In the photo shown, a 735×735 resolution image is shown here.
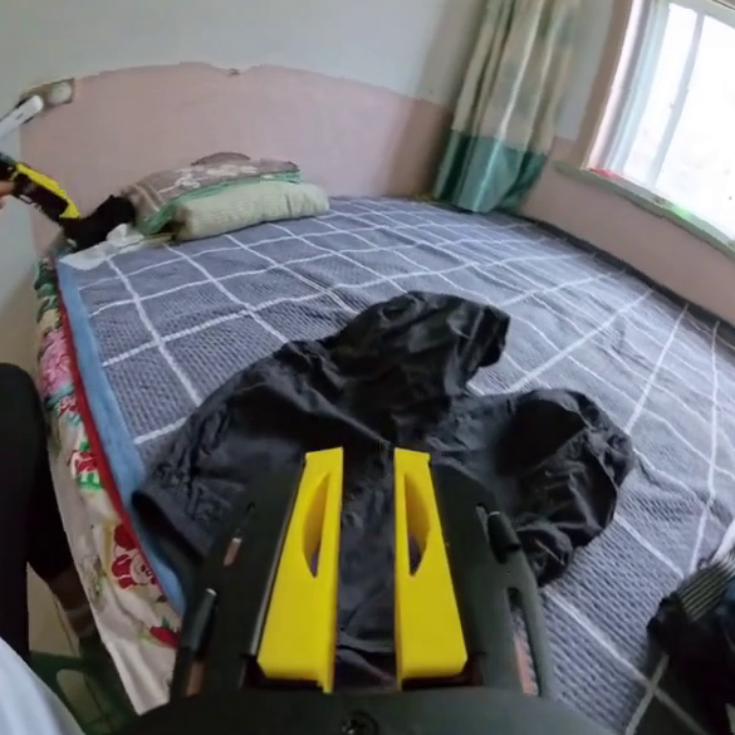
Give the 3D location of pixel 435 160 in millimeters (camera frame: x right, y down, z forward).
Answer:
(347, -1156, 1808)

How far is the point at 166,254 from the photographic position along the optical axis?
799 mm

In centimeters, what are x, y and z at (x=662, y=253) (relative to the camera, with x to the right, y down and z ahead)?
(132.4, -62.2, 128.2)

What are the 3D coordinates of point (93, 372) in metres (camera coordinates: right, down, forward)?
(-0.374, -0.016, 0.409)

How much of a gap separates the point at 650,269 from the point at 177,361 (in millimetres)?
1871

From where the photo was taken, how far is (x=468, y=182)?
163.0 centimetres

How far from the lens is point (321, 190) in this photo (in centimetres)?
111.5

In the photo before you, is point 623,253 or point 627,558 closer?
point 627,558

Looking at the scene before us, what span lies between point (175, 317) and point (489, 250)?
962 millimetres

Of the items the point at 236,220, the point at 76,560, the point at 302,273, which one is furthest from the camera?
the point at 236,220

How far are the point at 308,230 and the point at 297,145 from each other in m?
0.64

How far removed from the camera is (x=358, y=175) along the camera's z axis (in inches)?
62.82

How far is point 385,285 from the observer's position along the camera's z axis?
0.72 meters

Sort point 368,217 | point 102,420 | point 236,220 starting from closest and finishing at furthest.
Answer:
point 102,420 < point 236,220 < point 368,217

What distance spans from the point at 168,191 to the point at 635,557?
1248 mm

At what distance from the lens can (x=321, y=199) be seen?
44.12 inches

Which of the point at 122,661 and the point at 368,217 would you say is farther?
the point at 368,217

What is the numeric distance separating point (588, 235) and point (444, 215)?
747mm

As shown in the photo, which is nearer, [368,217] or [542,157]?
[368,217]

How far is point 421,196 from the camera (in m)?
1.81

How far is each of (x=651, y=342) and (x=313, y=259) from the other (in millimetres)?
921

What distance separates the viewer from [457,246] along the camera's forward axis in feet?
3.55

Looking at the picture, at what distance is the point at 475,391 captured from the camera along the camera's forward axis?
1.532ft
